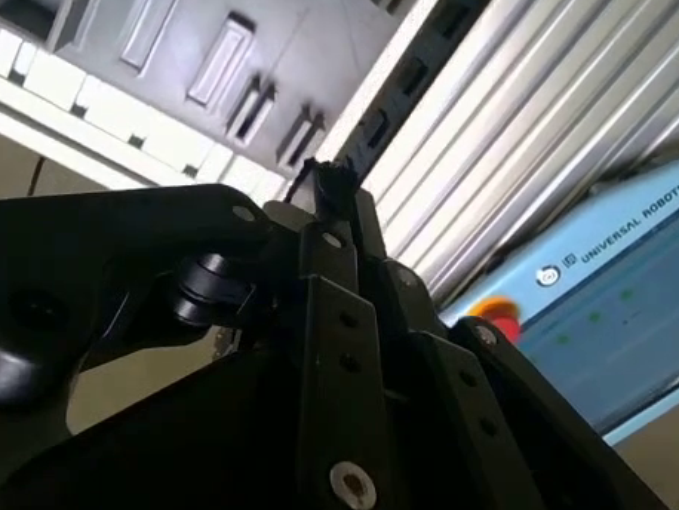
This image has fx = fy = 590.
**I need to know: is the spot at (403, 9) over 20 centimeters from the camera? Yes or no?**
yes

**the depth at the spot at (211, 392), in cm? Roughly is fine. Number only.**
8

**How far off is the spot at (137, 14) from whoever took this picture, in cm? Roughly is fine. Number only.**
32

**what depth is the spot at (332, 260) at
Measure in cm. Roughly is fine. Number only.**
11

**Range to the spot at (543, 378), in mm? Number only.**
111

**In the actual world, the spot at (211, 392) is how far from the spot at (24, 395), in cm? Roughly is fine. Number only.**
2

